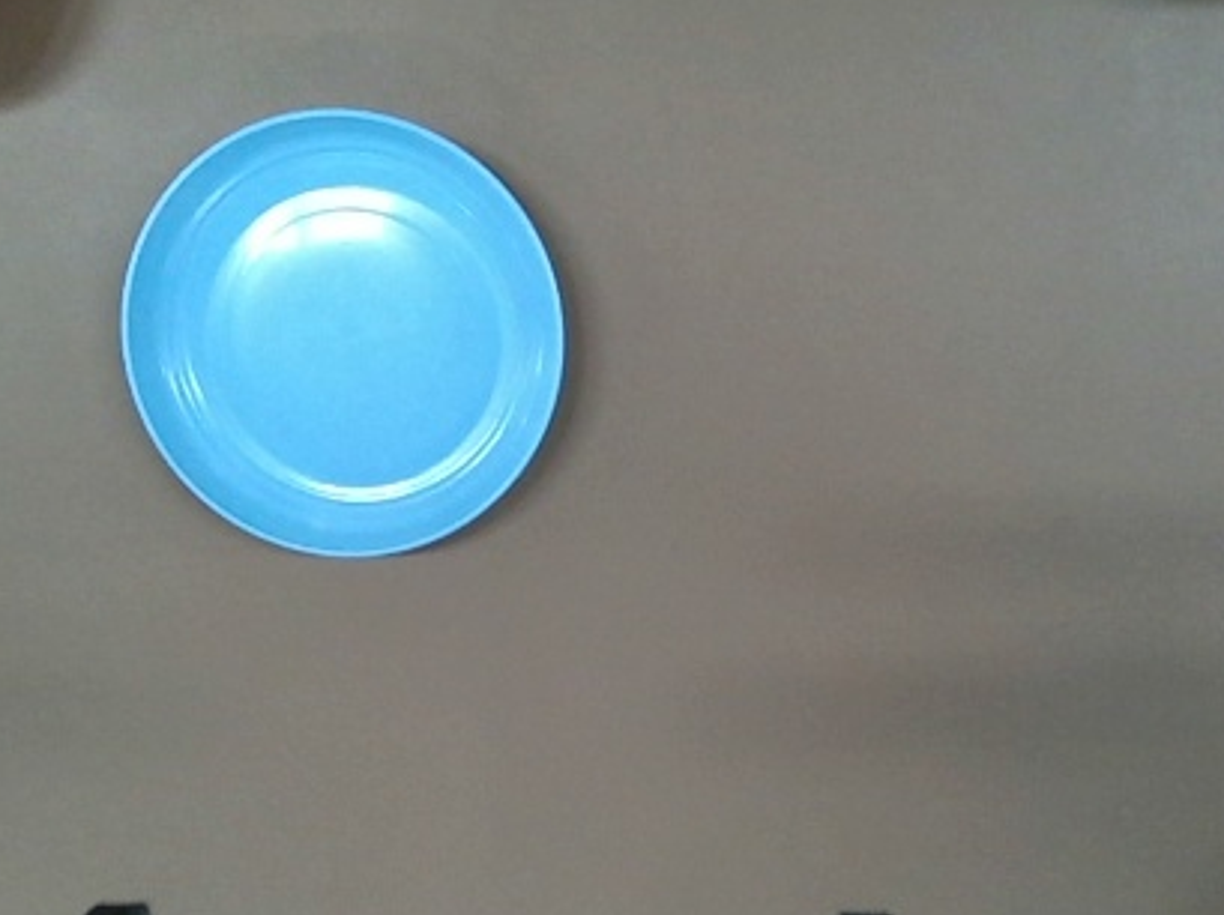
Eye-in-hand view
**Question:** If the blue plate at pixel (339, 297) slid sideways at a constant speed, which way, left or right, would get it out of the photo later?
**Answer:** right

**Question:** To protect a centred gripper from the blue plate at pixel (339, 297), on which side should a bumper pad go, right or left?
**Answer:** left

